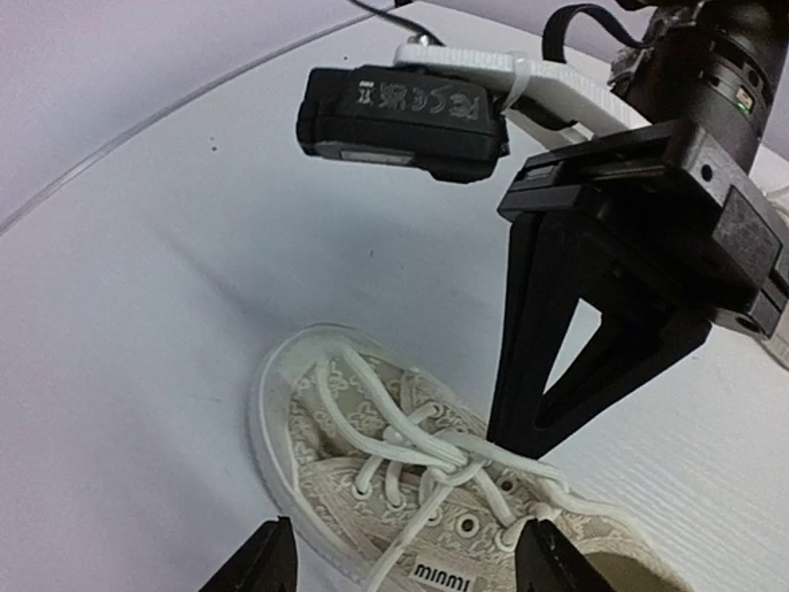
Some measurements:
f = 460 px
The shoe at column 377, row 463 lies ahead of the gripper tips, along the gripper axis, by 70 mm.
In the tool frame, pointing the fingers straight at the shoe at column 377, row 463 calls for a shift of 15 mm to the left and 45 mm down.
